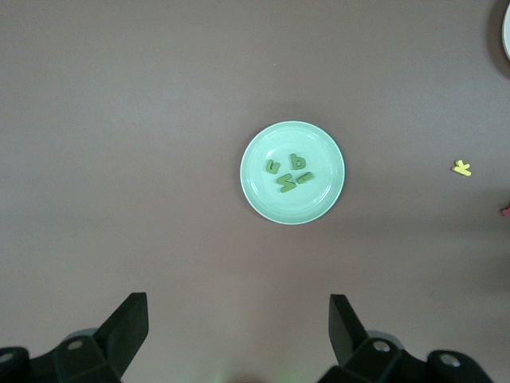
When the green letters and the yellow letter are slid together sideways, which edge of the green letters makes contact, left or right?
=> right
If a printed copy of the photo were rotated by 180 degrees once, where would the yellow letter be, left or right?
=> left
